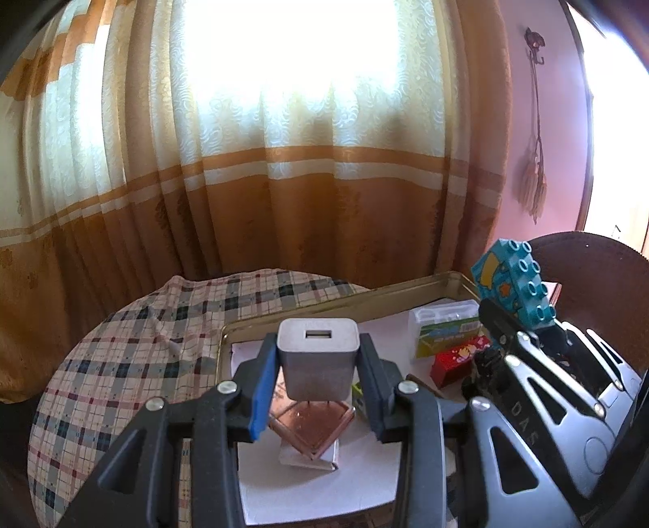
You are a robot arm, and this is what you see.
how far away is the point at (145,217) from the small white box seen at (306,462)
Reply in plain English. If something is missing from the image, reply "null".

The Euclidean distance from the small white box seen at (306,462) to the point at (145,217) measures 66.8cm.

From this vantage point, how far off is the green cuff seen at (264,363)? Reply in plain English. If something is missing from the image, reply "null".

null

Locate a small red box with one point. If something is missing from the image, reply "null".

(458,362)

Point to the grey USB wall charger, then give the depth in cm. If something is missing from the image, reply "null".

(319,358), 10.6cm

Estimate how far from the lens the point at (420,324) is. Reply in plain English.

Relative to the camera, the point at (420,324) sits at a depth of 20.6cm.

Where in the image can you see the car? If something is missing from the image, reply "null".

null

